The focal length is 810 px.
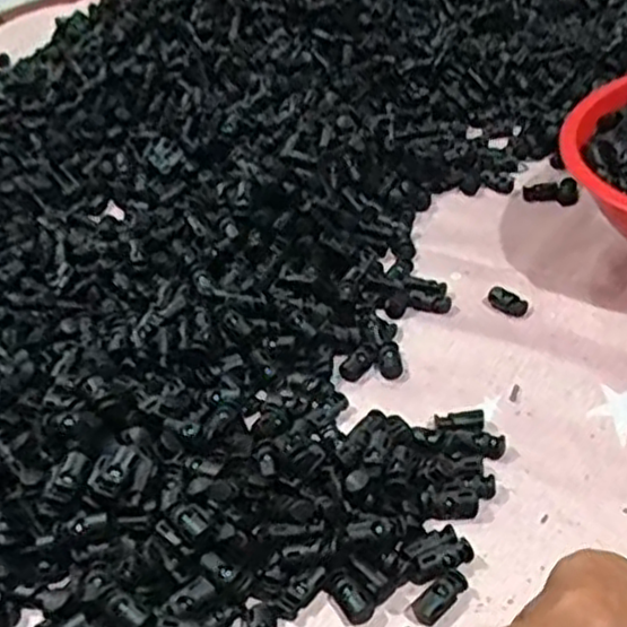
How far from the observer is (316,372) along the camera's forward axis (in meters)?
0.491

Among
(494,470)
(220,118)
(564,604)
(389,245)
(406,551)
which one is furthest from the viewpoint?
(220,118)

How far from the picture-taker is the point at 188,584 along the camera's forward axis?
14.41 inches

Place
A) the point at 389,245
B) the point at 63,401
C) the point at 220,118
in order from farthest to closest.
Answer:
the point at 220,118 → the point at 389,245 → the point at 63,401

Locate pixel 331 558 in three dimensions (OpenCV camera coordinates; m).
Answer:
(0.008, 0.113, 0.368)

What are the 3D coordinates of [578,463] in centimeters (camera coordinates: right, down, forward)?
(13.6, 7.6, 39.7)

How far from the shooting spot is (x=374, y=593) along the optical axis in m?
0.352

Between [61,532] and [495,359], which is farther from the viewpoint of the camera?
[495,359]

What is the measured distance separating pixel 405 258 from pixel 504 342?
127 mm

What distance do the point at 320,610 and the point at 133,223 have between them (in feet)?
1.176

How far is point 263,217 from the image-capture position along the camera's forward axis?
0.576 m

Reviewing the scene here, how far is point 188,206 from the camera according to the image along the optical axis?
24.19 inches

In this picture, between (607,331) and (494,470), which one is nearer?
(494,470)

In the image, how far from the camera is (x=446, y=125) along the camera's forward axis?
2.336 feet

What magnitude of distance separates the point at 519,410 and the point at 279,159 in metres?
0.265

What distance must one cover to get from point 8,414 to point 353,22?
480 millimetres

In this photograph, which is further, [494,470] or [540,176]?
[540,176]

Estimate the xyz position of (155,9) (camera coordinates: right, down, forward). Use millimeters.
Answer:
(-134, -265, 803)

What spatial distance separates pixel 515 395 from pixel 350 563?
14.3 centimetres

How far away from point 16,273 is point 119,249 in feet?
0.234

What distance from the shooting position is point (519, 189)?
2.046 ft

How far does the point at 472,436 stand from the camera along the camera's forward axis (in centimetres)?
42.0

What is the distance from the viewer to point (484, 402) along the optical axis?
44.4 cm
